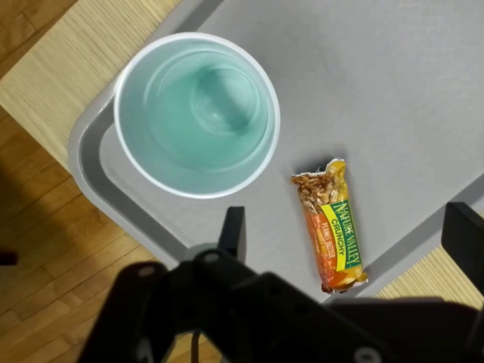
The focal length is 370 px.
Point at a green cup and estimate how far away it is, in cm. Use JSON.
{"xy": [196, 116], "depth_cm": 32.0}
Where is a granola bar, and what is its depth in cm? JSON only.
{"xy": [328, 237], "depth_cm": 32.6}
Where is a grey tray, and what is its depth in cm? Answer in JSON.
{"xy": [403, 100], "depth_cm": 31.9}
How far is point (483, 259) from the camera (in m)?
0.13
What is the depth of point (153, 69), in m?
0.22
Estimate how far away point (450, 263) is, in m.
0.37
